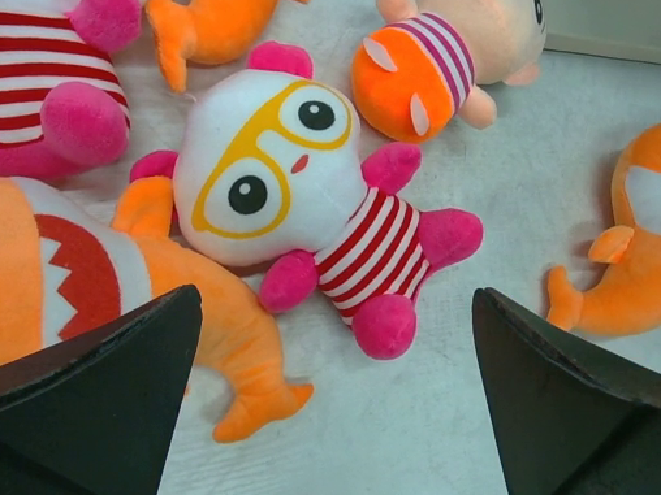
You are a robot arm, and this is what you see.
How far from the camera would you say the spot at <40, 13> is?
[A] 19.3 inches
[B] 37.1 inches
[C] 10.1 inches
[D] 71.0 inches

[C] 10.1 inches

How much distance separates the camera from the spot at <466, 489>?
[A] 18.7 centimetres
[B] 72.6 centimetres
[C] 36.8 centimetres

[C] 36.8 centimetres

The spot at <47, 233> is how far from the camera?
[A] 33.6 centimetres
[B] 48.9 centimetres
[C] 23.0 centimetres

[C] 23.0 centimetres

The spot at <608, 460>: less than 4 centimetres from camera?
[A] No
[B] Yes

[A] No

